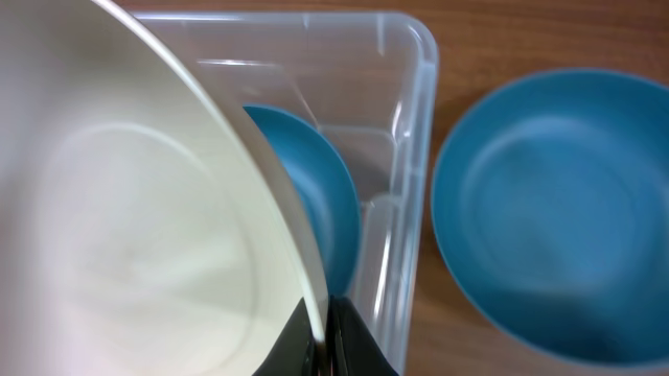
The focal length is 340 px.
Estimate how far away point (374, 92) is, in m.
0.251
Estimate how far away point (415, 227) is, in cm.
16.9
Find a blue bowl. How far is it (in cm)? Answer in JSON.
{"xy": [551, 187], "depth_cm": 28.0}
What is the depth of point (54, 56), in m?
0.123
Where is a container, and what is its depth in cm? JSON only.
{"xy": [340, 67], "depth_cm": 22.9}
